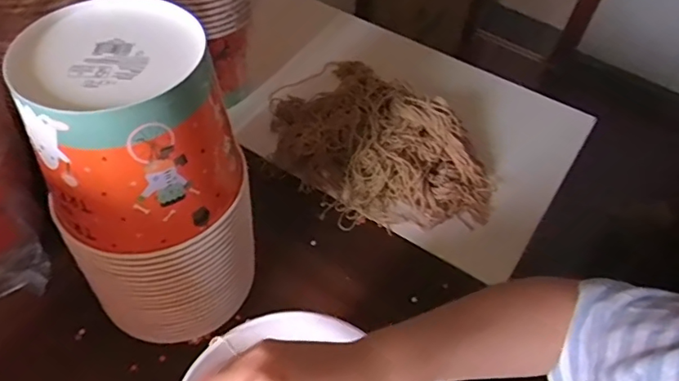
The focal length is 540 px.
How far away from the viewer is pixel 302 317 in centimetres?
40.8

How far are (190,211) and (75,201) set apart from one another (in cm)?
8.0

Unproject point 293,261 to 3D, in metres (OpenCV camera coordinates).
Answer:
(-0.051, 0.078, 0.601)

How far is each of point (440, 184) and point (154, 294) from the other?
349mm

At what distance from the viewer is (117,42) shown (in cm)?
38.3

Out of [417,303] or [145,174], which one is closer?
[145,174]

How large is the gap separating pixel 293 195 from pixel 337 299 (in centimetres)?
13.8

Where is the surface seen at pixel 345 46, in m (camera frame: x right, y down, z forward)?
(0.011, -0.269, 1.003)

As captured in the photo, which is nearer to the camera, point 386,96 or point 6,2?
point 6,2

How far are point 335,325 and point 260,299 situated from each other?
0.608 feet

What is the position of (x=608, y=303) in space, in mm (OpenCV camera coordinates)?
(187, 78, 384)

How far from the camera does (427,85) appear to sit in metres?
0.983

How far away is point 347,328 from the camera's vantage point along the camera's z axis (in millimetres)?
410

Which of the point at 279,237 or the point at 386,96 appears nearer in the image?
the point at 279,237

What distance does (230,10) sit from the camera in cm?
61.4

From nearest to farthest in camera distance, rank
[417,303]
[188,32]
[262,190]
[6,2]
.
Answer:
[188,32] → [6,2] → [417,303] → [262,190]

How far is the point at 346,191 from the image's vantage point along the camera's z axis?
0.661 m

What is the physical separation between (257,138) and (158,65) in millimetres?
360

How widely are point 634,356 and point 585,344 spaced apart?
1.45 inches

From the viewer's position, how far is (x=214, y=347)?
0.383 metres

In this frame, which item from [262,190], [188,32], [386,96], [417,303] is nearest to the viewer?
[188,32]

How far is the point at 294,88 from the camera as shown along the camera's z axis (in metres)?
0.821

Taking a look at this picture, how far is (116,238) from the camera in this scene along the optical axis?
0.406m
